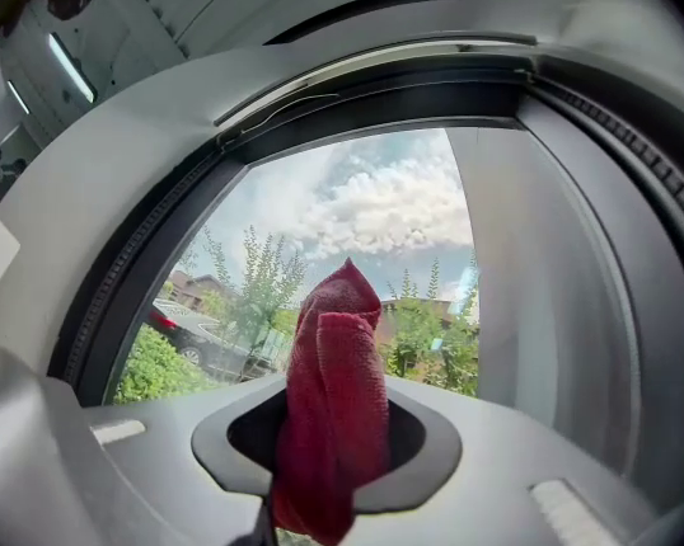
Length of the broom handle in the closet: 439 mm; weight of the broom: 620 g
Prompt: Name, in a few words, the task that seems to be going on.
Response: Wiping a window with a cloth.

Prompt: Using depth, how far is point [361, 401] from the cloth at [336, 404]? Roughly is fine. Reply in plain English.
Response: About 1 cm, straight-line.

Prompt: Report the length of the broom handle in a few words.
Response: 439 mm

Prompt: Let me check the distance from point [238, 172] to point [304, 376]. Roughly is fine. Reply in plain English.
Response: It's about 58 cm.

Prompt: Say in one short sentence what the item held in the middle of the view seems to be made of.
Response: It seems to be made of soft, fuzzy fabric, like a microfiber towel.

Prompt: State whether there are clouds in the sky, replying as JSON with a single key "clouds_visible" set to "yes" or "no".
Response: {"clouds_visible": "yes"}

